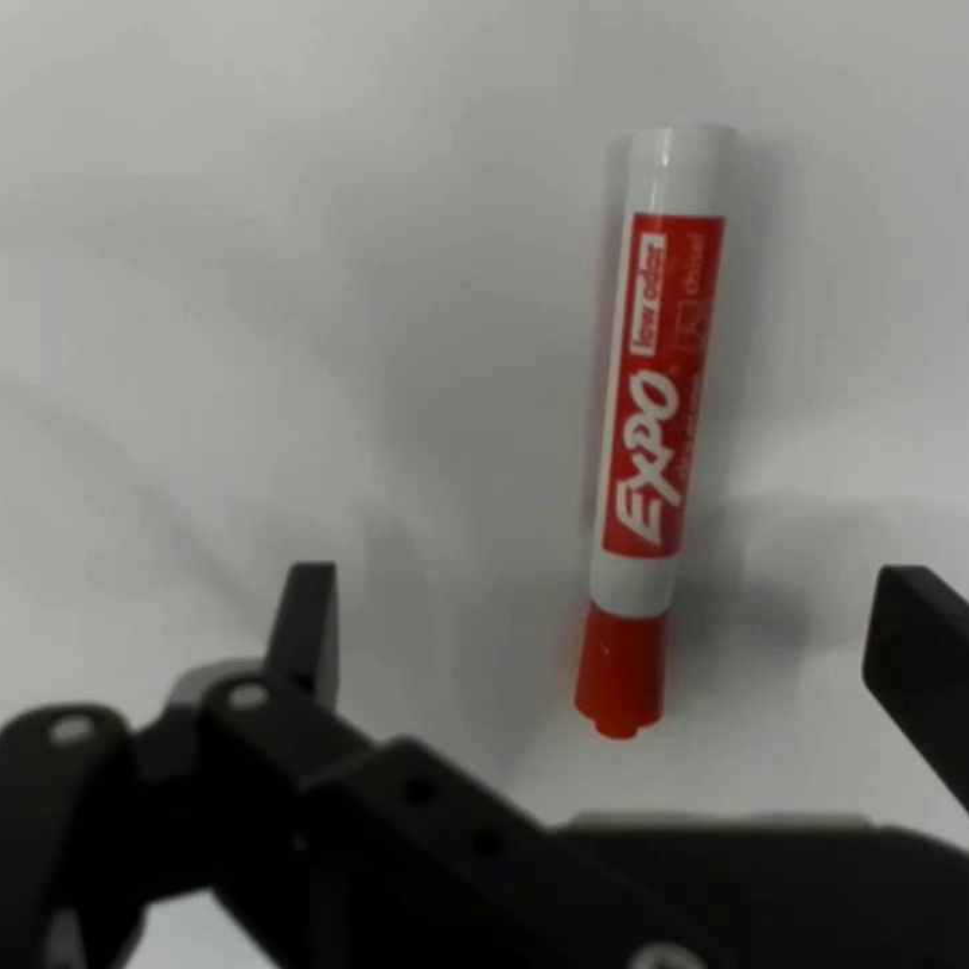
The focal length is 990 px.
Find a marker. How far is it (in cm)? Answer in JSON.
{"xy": [672, 226], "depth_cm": 17.2}
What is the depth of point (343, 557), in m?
0.206
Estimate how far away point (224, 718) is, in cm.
11.1
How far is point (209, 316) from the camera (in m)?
0.192
